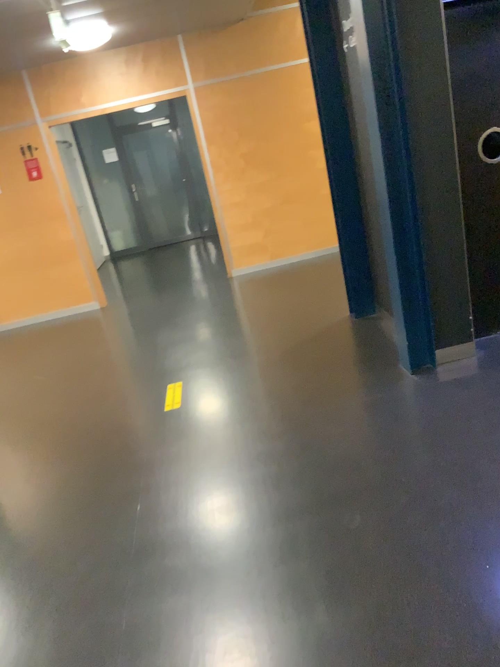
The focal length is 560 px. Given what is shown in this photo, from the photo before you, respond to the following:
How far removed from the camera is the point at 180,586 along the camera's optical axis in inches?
78.0

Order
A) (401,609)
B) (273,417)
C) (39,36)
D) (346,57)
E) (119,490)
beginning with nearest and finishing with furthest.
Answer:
(401,609), (119,490), (273,417), (346,57), (39,36)

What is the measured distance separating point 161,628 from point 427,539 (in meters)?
0.95

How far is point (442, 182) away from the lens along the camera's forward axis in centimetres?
288

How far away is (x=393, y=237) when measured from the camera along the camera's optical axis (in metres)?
2.96

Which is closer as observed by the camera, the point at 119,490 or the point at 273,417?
the point at 119,490

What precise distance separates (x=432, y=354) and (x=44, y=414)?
2514 mm

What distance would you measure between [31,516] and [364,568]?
1.59 metres

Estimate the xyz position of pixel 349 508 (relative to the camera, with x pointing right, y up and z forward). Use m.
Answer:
(0.39, -0.71, 2.18)

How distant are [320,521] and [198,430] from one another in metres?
1.08

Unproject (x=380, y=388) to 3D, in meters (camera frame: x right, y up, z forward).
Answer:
(0.72, -0.34, 3.06)

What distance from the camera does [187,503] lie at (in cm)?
244

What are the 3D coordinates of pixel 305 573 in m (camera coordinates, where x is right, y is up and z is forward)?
(0.19, -0.85, 1.91)

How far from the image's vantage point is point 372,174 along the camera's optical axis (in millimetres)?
3084

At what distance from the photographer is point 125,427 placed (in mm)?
3281

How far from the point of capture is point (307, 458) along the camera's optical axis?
257cm

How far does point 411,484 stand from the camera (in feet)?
7.29

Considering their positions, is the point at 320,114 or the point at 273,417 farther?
the point at 320,114

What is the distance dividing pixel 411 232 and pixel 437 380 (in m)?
0.81

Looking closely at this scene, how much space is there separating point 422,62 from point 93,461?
8.60 ft

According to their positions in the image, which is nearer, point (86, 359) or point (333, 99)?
point (333, 99)

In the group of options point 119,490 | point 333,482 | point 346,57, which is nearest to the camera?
point 333,482

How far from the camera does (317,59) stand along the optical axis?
3688 mm
